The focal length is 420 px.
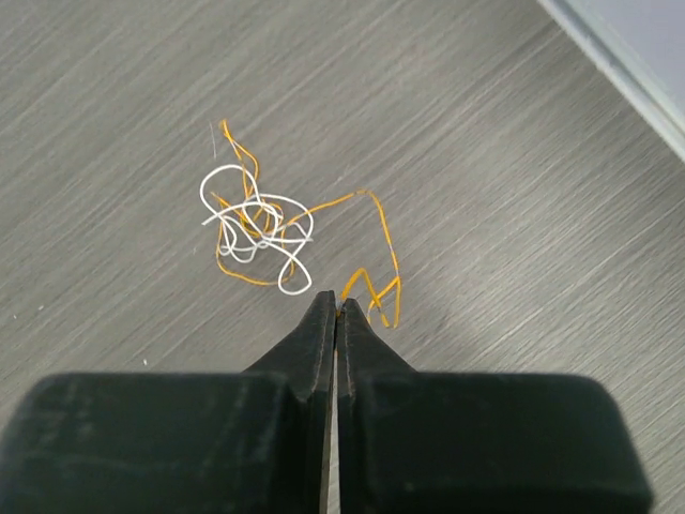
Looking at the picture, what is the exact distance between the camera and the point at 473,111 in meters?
0.286

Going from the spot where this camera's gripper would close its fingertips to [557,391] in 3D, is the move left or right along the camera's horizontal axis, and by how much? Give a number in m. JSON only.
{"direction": "right", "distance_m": 0.020}

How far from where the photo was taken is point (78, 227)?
0.307 m

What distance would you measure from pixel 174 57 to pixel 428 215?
8.67 inches

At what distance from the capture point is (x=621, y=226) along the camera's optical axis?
27.3 cm

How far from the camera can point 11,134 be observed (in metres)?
0.317

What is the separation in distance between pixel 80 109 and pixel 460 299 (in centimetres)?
31.1

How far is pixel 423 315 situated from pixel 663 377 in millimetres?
156

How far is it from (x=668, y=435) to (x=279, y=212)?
0.290 metres

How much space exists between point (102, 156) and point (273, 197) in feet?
0.443

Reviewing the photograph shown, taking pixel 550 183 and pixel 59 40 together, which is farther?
pixel 59 40

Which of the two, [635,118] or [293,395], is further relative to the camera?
[635,118]

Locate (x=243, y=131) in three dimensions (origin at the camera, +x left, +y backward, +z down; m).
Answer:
(0.072, -0.300, -0.090)

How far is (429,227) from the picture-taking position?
11.18 inches

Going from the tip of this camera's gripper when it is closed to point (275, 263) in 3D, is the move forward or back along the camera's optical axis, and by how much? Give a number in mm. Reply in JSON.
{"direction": "forward", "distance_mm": 143}

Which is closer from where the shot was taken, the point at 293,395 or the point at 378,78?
the point at 293,395

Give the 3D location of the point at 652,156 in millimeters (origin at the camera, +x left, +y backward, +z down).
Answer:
(-204, -274, -66)

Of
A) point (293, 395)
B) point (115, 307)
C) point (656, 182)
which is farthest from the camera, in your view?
point (115, 307)

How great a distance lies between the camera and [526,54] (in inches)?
11.24

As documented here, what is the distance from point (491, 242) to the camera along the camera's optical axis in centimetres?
28.0

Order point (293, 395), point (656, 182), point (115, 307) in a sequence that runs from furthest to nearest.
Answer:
point (115, 307) → point (656, 182) → point (293, 395)

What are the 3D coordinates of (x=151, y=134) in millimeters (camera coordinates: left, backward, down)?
(142, -306, -90)

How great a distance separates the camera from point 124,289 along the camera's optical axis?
301mm

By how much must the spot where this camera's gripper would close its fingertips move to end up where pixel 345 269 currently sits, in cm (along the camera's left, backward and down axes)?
(-0.3, -13.8, -0.9)

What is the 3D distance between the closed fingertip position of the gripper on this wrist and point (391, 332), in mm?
141

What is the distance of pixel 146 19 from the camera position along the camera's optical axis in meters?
0.313

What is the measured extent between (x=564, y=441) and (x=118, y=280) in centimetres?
32.5
